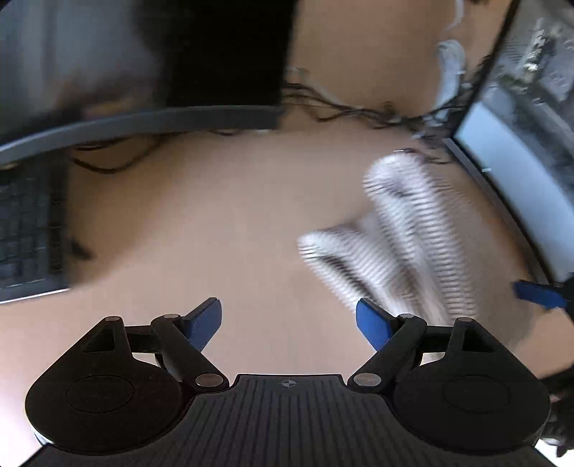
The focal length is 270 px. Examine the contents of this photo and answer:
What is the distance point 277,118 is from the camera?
0.625 ft

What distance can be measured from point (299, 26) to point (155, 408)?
401 millimetres

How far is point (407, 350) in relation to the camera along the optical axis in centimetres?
7.1

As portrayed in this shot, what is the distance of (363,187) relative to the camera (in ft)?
1.034

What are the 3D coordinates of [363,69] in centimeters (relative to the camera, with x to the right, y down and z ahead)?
(11.8, -26.1, 35.4)

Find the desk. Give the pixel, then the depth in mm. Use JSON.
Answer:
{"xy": [214, 222], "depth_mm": 249}

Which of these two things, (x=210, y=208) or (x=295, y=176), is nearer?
(x=210, y=208)

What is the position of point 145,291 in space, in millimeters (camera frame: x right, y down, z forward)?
(-118, 45, 195)

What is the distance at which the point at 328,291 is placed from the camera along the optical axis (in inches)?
8.88

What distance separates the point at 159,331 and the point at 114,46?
0.176 metres

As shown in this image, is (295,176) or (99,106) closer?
(99,106)

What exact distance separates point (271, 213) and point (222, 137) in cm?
14.1

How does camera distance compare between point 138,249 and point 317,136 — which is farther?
point 317,136

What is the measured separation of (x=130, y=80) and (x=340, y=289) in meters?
0.230

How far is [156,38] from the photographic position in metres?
0.122

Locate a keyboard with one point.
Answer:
(24, 230)

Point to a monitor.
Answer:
[521, 187]

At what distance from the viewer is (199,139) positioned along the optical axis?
317 millimetres

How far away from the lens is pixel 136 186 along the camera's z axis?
256mm

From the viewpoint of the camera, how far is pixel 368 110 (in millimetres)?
406
